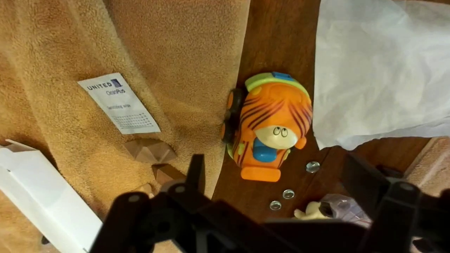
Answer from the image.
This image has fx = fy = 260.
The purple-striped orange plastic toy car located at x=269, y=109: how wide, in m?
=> Roughly 0.099 m.
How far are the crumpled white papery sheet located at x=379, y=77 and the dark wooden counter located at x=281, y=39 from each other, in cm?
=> Roughly 12.2 cm.
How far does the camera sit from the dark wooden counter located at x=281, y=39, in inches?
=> Roughly 10.7 in.
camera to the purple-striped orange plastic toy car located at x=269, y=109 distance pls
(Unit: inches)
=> Roughly 10.0 in.
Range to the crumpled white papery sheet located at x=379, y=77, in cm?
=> Roughly 29.1 cm.
